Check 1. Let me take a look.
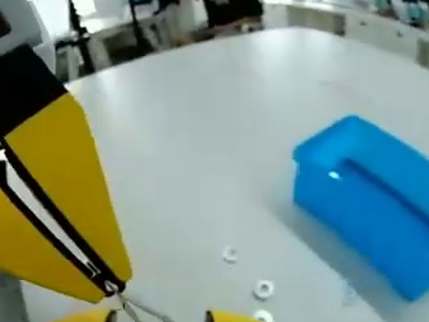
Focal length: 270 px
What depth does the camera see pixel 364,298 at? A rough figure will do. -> 164 millimetres
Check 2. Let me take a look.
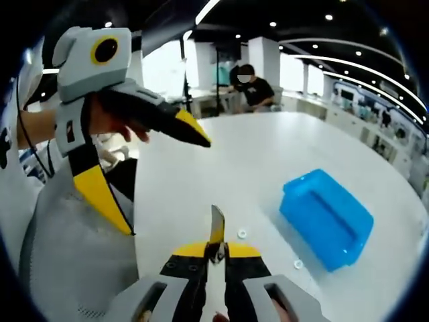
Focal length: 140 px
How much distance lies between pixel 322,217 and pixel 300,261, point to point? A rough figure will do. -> 103 millimetres
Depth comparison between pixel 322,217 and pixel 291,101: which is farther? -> pixel 291,101
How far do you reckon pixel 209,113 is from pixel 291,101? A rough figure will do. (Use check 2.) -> 1809 millimetres
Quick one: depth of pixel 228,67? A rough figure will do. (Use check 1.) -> 576 millimetres
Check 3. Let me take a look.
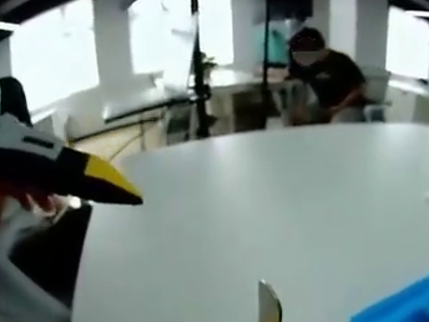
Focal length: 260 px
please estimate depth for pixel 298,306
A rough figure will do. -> 216 millimetres
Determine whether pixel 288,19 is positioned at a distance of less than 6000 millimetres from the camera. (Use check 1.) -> yes
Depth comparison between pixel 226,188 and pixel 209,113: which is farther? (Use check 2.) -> pixel 209,113
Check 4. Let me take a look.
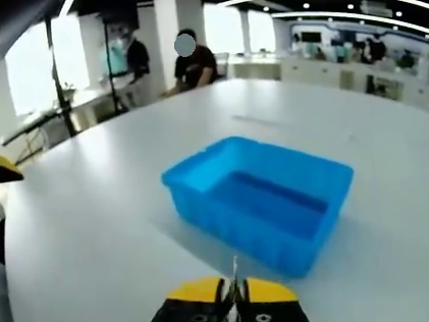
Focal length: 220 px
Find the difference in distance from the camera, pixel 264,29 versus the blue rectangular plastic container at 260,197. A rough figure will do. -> 4814 millimetres
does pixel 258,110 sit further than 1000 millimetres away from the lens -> no
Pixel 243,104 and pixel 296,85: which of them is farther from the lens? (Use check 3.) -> pixel 243,104
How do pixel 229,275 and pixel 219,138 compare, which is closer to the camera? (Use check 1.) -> pixel 229,275
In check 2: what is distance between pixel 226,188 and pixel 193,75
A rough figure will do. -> 4265 millimetres
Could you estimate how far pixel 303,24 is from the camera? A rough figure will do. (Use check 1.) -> 2920 millimetres
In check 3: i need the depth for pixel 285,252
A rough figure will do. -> 290 millimetres
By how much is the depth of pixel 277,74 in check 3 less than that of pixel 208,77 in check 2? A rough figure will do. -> 1324 millimetres
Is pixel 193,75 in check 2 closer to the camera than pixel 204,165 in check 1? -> no
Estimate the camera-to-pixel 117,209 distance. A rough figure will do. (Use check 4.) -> 265 millimetres
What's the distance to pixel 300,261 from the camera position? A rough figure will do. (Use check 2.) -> 149 millimetres
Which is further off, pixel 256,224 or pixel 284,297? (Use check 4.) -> pixel 256,224
